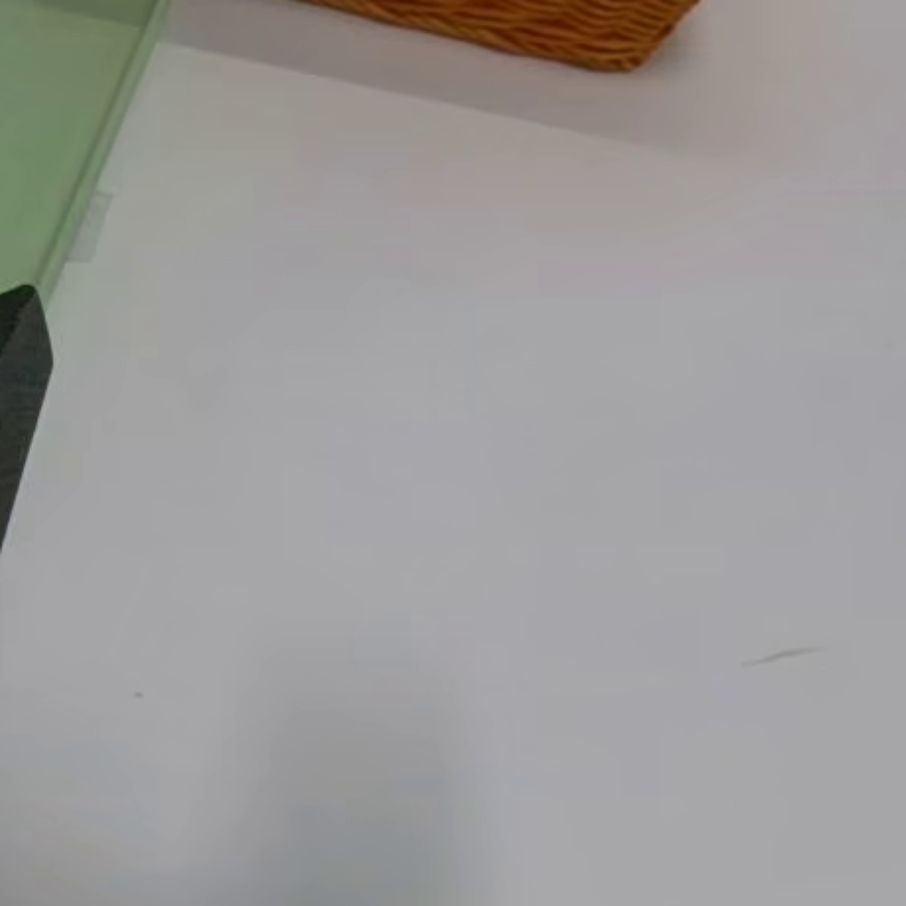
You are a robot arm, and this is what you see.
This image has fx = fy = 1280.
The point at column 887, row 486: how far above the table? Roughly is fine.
approximately 0 mm
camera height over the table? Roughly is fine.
approximately 254 mm
